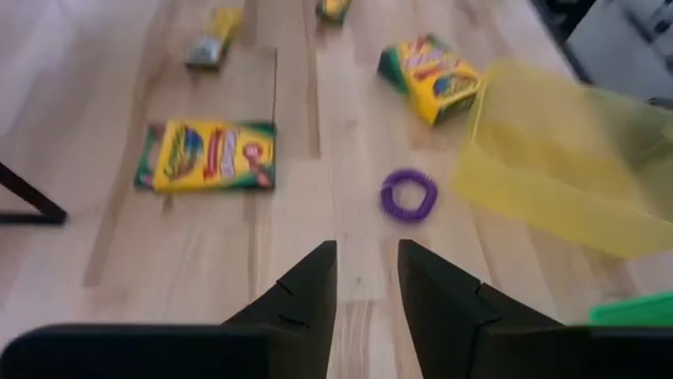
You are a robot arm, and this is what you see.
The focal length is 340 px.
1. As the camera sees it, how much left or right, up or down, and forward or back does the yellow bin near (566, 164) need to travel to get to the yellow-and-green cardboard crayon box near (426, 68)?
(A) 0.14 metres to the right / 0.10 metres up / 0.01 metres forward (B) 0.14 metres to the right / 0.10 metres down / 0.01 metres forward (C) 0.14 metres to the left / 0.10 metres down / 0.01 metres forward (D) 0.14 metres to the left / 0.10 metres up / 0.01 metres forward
(D) 0.14 metres to the left / 0.10 metres up / 0.01 metres forward
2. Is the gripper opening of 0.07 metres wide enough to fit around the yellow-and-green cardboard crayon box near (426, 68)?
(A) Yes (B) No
(B) No
